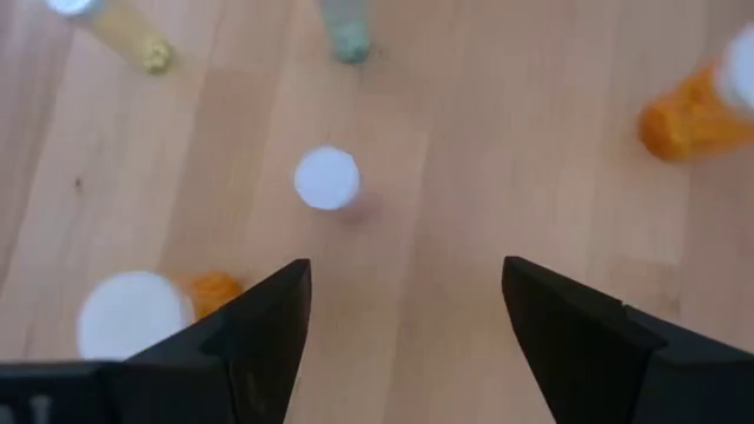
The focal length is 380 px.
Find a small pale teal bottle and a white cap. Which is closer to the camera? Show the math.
Small pale teal bottle: at (342, 30), depth ≈ 19.4 cm
White cap: at (137, 310), depth ≈ 15.2 cm
Compare the depths: 15.2 < 19.4
Closer: white cap
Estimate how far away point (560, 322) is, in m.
0.079
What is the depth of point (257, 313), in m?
0.072
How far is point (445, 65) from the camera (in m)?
0.222
